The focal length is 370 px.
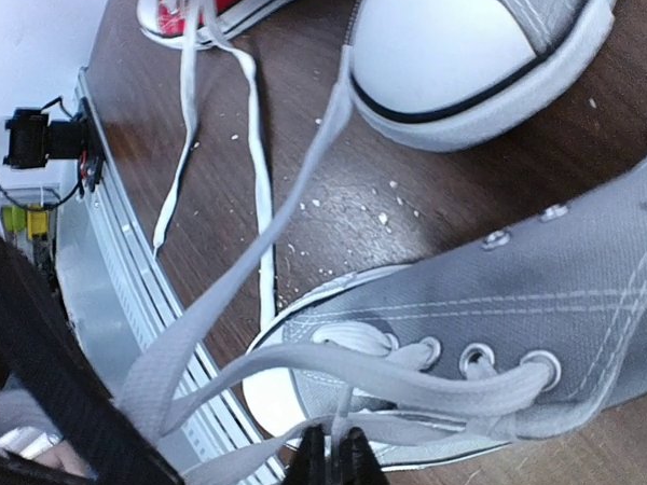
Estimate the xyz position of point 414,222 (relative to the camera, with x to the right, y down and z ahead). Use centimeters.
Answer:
(3.8, -0.8, 15.1)

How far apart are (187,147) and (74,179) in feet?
1.469

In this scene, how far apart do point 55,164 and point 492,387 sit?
2.804 feet

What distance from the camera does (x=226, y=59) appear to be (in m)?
0.226

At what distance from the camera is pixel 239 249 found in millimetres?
232

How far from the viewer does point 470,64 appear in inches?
3.57

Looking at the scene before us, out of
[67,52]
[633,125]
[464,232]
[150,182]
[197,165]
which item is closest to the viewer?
[633,125]

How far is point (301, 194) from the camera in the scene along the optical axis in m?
0.192

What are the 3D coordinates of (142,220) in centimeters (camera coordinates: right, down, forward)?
(-18.2, -2.3, 33.9)

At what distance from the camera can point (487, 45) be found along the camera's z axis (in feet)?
0.282

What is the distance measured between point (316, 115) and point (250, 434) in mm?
229

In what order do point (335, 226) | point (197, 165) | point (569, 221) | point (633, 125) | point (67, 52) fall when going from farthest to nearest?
point (67, 52) → point (197, 165) → point (335, 226) → point (633, 125) → point (569, 221)

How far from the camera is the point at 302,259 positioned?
0.643 feet

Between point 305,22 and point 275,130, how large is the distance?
0.066 meters

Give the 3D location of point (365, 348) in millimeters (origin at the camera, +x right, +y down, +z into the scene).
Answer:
(13, 33, 109)

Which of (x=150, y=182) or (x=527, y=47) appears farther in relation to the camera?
(x=150, y=182)

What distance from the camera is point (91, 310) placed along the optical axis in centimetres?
55.5

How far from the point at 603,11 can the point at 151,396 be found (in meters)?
0.158

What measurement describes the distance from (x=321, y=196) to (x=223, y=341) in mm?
142

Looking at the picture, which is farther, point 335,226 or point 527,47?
point 335,226

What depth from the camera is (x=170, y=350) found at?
2.71 inches

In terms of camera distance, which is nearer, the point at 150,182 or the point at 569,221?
the point at 569,221

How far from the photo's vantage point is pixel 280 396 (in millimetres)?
146
